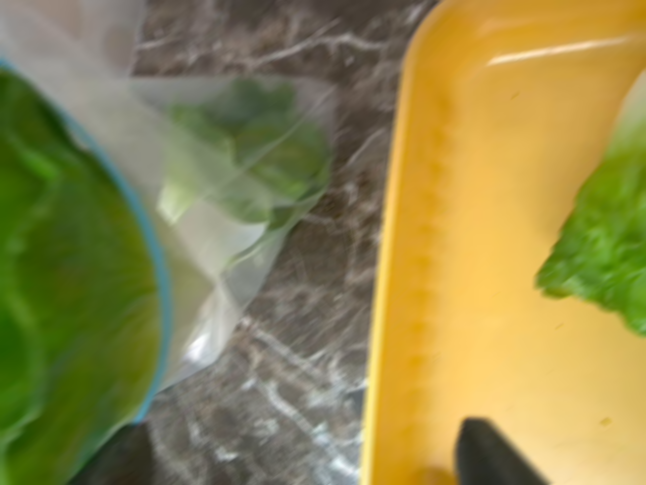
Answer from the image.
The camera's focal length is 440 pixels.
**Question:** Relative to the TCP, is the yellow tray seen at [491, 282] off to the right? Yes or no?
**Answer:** yes

